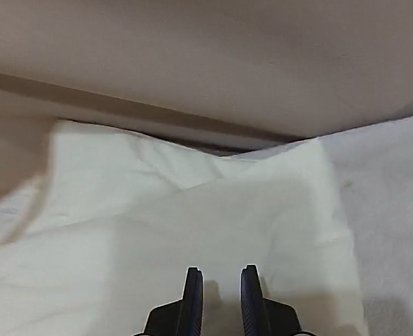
Q1. Compute the depth of point (x=327, y=175) in camera coordinates. Measure in metres.
A1. 0.214 m

Q2. What's the camera depth reading for point (x=132, y=28) (metres)?
A2. 0.196 m

Q3. Going by depth from the camera, is point (x=361, y=324) the nearer one relative to point (x=229, y=60)?
A3. Yes

Q4. What distance is point (x=333, y=8) from the camera at (metres)?
A4. 0.189 m

Q5. depth from camera for point (x=39, y=107)
Measure in metres.
A5. 0.231 m

